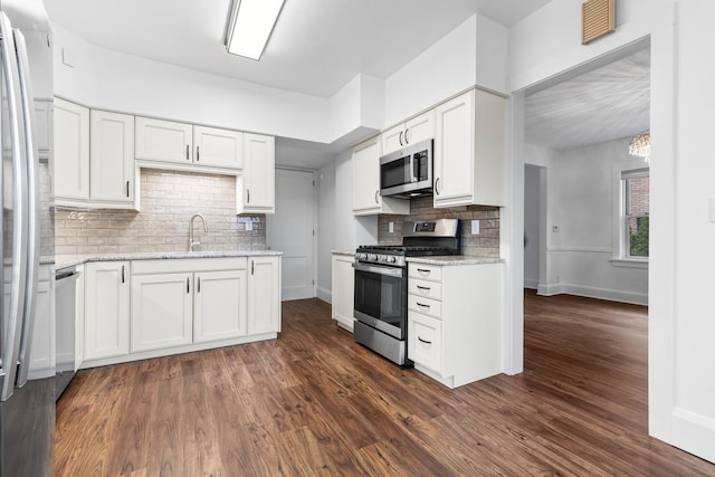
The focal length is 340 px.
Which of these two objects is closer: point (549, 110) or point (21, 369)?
point (21, 369)

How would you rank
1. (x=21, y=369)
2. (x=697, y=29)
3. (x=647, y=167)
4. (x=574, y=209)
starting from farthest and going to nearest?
(x=574, y=209), (x=647, y=167), (x=697, y=29), (x=21, y=369)

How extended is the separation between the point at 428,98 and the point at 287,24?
1280 millimetres

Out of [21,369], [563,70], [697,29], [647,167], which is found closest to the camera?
[21,369]

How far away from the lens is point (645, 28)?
1.83 meters

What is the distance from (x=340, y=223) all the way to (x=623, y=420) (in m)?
3.42

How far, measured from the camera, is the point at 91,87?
2.94m

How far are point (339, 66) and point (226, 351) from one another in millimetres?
2898

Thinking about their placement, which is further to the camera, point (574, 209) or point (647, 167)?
point (574, 209)

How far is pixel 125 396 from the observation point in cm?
226

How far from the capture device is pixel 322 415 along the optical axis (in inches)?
79.6

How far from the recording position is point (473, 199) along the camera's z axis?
8.31 feet

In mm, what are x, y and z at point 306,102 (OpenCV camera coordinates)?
(-587, -1574, 3951)

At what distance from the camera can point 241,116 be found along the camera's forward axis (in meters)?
3.58

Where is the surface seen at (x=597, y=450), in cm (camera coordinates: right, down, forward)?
(118, 105, 169)

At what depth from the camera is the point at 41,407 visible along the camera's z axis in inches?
42.6

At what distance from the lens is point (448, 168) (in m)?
2.77

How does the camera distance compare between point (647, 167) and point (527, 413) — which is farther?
point (647, 167)

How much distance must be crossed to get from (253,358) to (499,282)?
7.07 ft

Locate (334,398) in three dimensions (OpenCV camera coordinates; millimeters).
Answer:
(-149, 1039, 2227)

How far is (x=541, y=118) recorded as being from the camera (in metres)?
4.55

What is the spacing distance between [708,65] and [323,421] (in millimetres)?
2654

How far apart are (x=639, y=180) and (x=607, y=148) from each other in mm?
705
